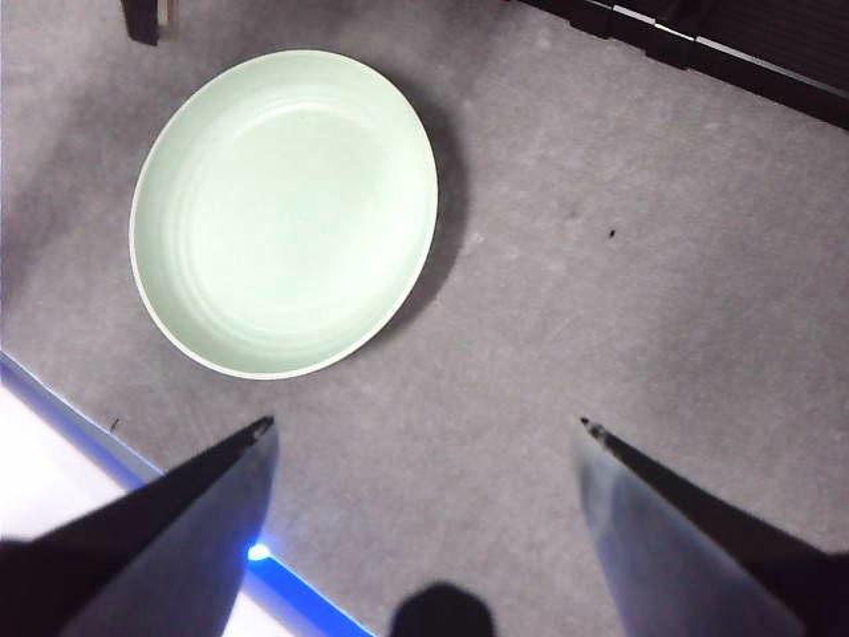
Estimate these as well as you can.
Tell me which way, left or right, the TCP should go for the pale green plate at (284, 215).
I'd say left.

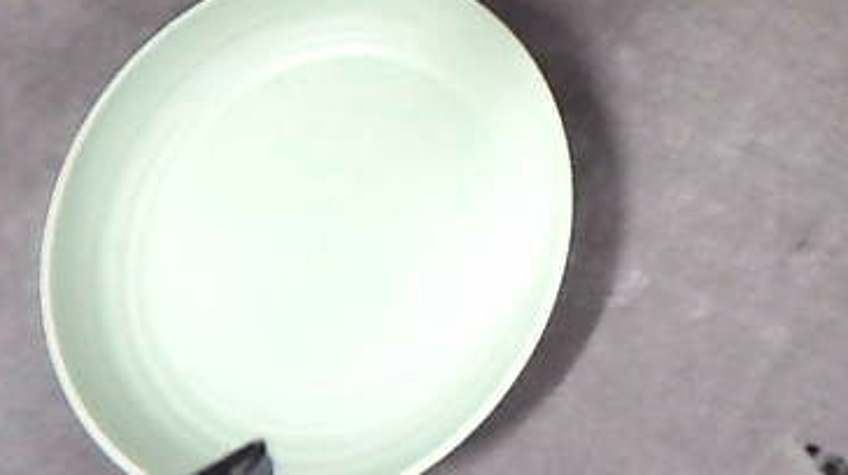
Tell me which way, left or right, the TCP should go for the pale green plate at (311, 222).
I'd say left.

